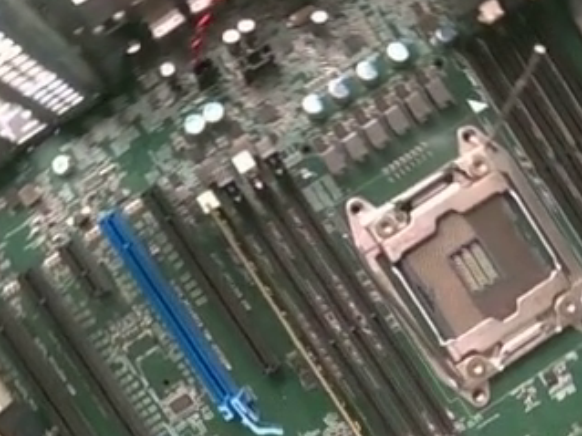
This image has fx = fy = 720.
the point at (x=338, y=95) camera distance	300mm
point-to-point distance the point at (x=245, y=33)–the point at (x=48, y=214)	111mm
Distance (the point at (x=542, y=135), the point at (x=57, y=292))	216mm
the point at (x=462, y=243) depth from viewpoint	300mm
the point at (x=338, y=95) to the point at (x=161, y=391) straight line	144mm
